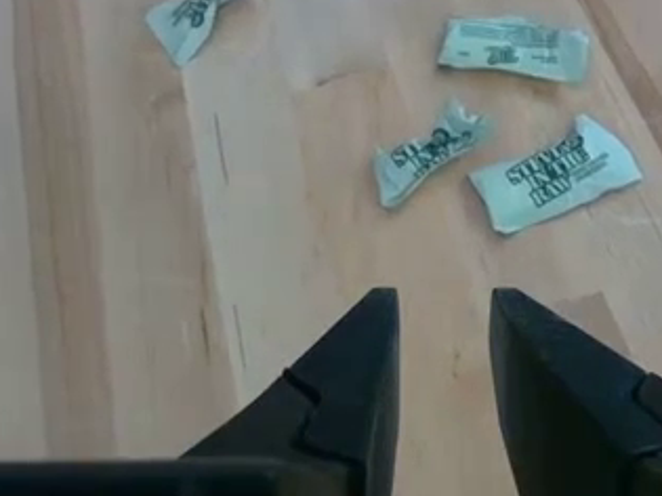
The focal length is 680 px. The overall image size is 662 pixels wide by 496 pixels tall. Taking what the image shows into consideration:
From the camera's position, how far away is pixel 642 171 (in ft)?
0.816

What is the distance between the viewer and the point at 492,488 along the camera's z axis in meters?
0.218

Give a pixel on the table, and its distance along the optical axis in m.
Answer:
(251, 255), 0.267 m

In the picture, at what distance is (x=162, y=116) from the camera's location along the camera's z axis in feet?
0.991

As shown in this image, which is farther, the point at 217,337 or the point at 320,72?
the point at 320,72

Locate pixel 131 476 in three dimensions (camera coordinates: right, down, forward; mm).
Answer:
(-10, 12, 36)

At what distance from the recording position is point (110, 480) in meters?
0.036

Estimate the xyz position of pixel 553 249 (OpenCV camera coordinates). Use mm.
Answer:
(81, 0, 244)

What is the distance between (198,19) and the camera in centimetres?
31.0

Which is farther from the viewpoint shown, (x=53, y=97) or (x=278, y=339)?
(x=53, y=97)

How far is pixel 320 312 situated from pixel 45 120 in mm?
159

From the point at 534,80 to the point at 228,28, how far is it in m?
0.142

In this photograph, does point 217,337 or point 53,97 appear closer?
point 217,337

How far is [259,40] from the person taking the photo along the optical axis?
12.16 inches

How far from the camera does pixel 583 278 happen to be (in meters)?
0.238

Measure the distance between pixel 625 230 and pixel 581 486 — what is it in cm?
19.1

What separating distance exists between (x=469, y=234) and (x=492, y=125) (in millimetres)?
49

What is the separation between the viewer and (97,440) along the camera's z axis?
0.250 metres
